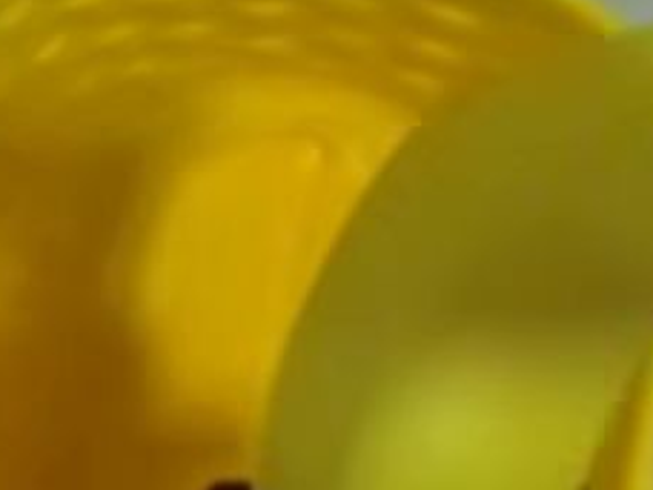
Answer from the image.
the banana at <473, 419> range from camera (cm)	10
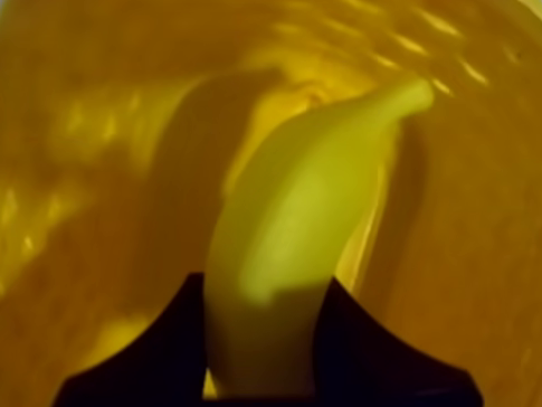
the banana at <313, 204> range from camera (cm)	10
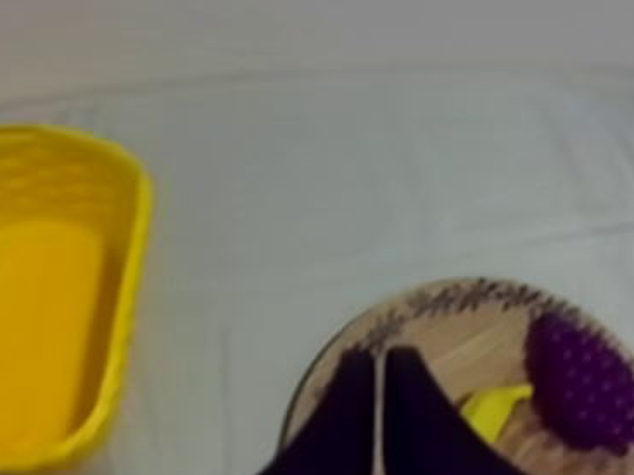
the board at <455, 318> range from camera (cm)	54
